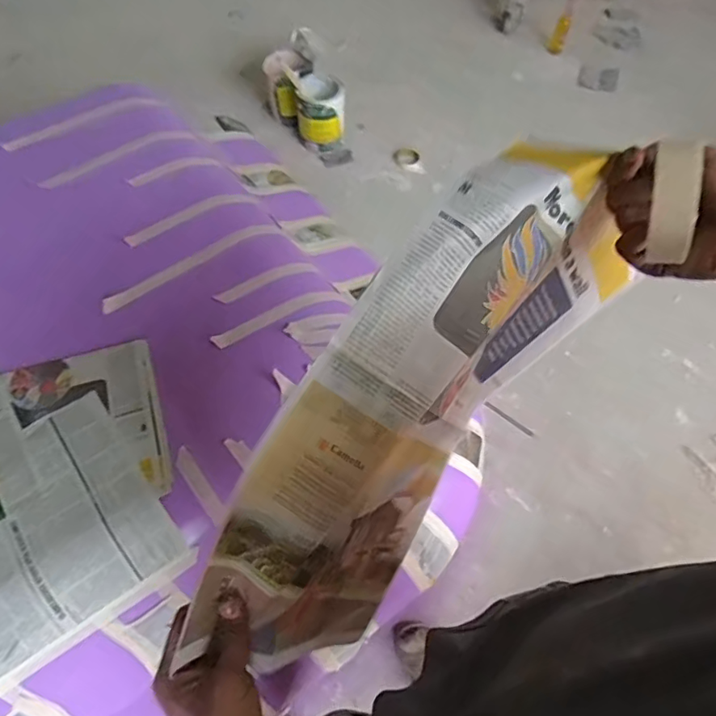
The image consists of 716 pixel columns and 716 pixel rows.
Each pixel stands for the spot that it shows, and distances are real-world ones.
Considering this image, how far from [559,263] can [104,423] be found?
2.237ft

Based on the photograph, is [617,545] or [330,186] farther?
[330,186]

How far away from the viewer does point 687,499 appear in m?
1.386

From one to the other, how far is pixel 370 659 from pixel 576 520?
604 millimetres

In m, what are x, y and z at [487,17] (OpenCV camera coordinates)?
(0.493, -1.295, 2.072)

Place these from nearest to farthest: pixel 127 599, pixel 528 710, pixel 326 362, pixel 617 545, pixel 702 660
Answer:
1. pixel 702 660
2. pixel 528 710
3. pixel 326 362
4. pixel 127 599
5. pixel 617 545

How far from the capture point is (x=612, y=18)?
7.145ft

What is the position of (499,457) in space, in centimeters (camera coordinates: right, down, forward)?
(37.2, 26.2, 142.9)

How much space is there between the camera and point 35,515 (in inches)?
29.53

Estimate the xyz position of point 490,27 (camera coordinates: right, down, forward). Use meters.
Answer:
(0.506, -1.256, 2.073)

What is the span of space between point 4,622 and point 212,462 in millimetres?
320

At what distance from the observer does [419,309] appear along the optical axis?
411 millimetres

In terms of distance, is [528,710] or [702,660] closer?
[702,660]

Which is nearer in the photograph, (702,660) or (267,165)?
(702,660)

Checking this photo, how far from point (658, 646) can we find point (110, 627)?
27.88 inches

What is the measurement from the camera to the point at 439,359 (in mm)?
427

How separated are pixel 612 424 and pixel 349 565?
3.901 ft

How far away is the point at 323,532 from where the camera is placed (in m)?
0.426

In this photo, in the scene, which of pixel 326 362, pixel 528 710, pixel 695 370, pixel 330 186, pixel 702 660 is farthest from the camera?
pixel 330 186

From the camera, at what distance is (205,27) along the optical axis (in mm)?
1901

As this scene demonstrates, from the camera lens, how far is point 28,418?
82.0cm

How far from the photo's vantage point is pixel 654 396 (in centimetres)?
150.9

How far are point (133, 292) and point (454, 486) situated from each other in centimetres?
87.7
